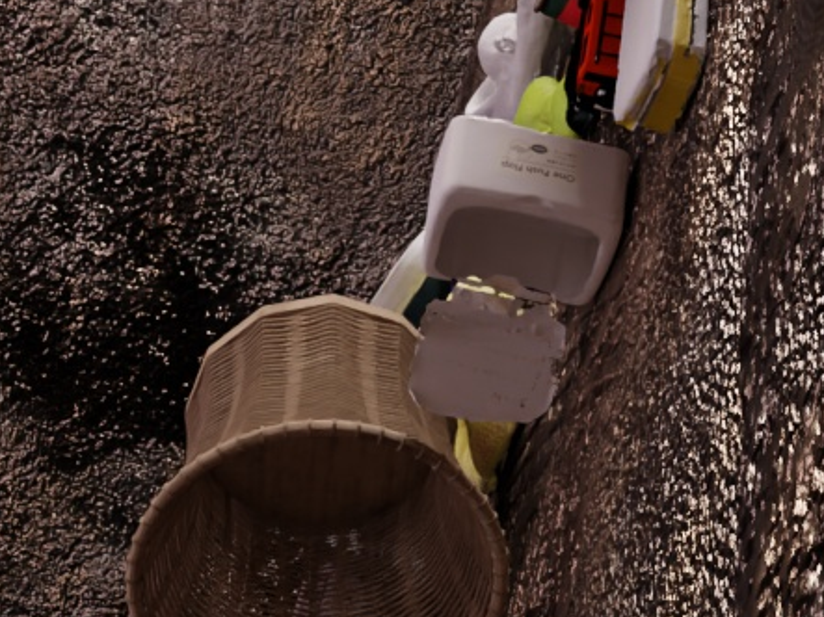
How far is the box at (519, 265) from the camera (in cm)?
98.1
